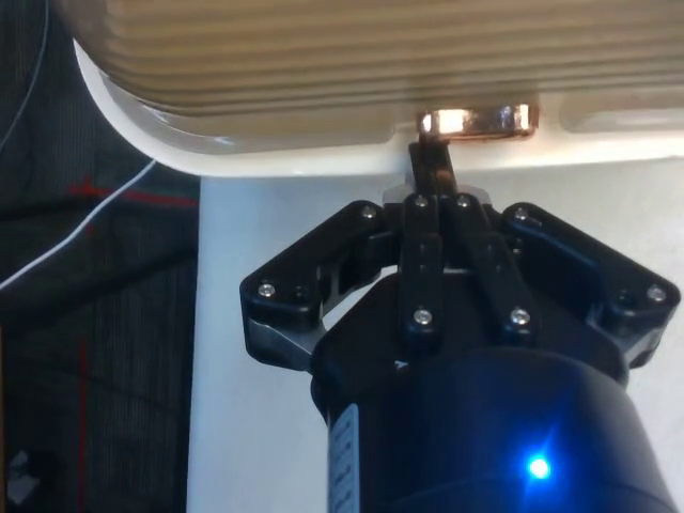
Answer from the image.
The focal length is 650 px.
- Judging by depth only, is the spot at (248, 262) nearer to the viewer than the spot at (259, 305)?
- No
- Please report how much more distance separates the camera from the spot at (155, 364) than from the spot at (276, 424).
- 87.9 centimeters
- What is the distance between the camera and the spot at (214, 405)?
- 50.2 centimeters
